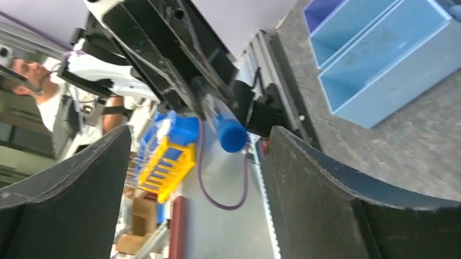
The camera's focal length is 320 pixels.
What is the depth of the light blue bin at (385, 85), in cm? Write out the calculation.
True size: about 16.3 cm
Opposite edges: (339, 116), (450, 15)
Apparent size = sqrt((450 - 339)^2 + (116 - 15)^2) = 150 px
Distance from the camera = focal length * true size / apparent size = 320 * 16.3 / 150 = 34.8 cm
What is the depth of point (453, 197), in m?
0.326
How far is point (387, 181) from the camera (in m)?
0.393
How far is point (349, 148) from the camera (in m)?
0.465
